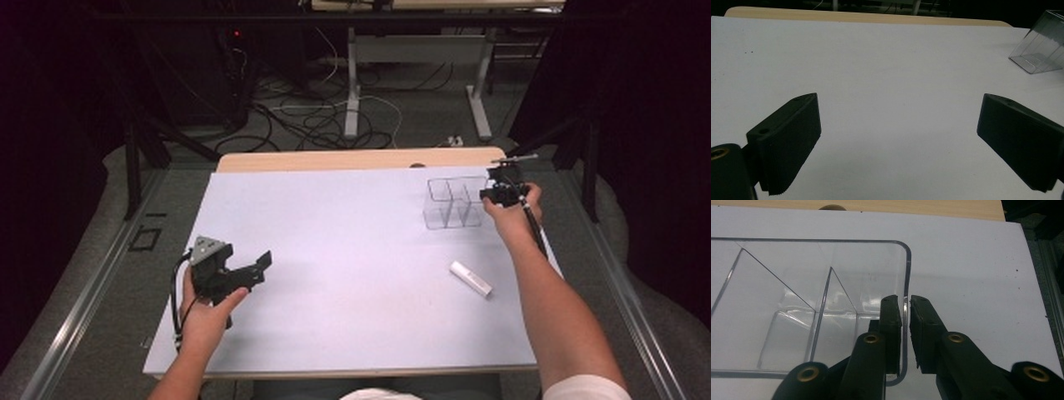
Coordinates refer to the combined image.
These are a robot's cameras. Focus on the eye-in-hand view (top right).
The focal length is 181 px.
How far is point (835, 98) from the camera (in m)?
0.227
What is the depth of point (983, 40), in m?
0.433
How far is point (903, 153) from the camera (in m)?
0.193
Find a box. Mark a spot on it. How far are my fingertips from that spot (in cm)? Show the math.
Where the fingertips would meet: at (902, 111), depth: about 11.4 cm
Box: at (1042, 47), depth: about 34.9 cm
Forward = object depth - fingertip depth = 34.9 - 11.4 = 23.5 cm
Right of the fingertips: about 29.1 cm
Down from the fingertips: about -10.9 cm
Straight-line distance = sqrt(forward^2 + right^2 + down^2) = sqrt(23.5^2 + 29.1^2 + (-10.9)^2) = 39.0 cm
